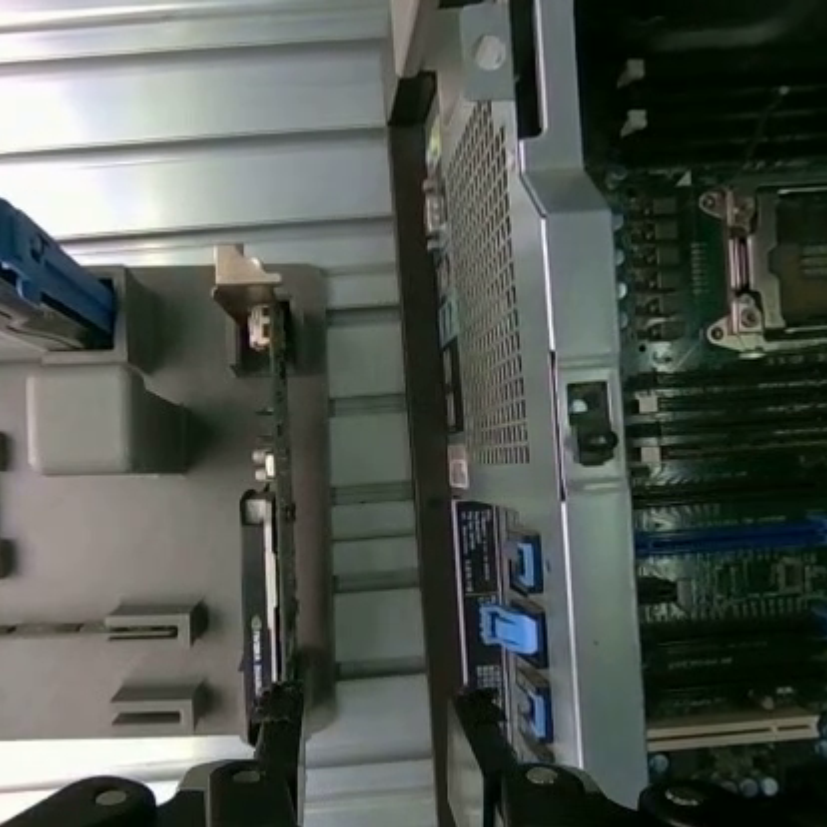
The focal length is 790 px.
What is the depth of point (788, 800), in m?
0.335
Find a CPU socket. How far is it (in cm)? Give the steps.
Location: (822, 244)
Endpoints: (814, 175), (826, 349)
Size in pixels = sqrt((826 - 814)**2 + (349 - 175)**2) = 174 px
True size ~ 7.4 cm
Distance from the camera = focal length * true size / size in pixels = 790 * 7.4 / 174 = 33.6 cm
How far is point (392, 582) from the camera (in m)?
0.355
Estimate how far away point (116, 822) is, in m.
0.091
